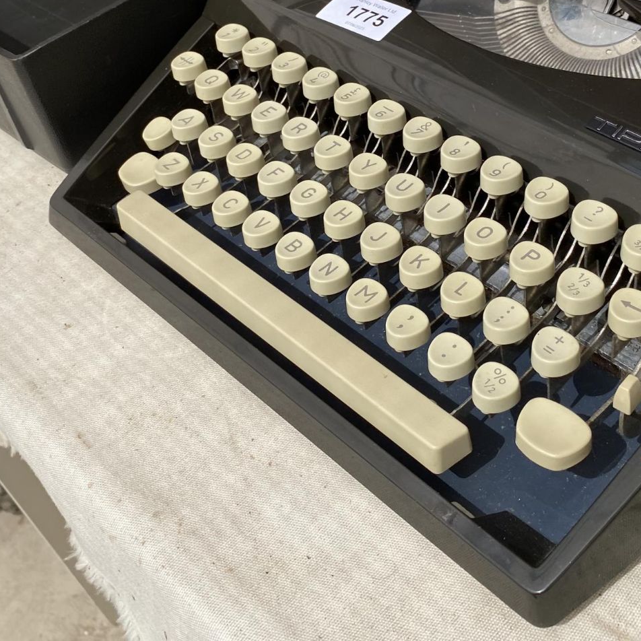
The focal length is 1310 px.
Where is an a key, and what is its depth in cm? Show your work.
Pixel: (552, 434)
Opposite edges: (520, 413), (586, 456)
Apparent span = √((586 − 520)² + (456 − 413)²) = 79 px
True span ≈ 2.3 cm
Depth = focal length × true span / apparent span = 1310 × 2.3 / 79 = 38.1 cm
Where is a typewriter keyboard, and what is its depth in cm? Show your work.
Pixel: (407, 273)
Opposite edges: (155, 114), (639, 435)
Apparent span = √((639 − 155)² + (435 − 114)²) = 581 px
True span ≈ 19.6 cm
Depth = focal length × true span / apparent span = 1310 × 19.6 / 581 = 44.2 cm
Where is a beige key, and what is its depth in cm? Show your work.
Pixel: (301, 336)
Opposite edges: (120, 202), (461, 458)
Apparent span = √((461 − 120)² + (458 − 202)²) = 426 px
True span ≈ 14.0 cm
Depth = focal length × true span / apparent span = 1310 × 14.0 / 426 = 43.1 cm
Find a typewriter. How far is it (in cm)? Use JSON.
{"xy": [536, 203], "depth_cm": 42.5}
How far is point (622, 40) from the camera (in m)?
0.49
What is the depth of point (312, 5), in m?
0.50
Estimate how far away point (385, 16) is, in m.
0.48
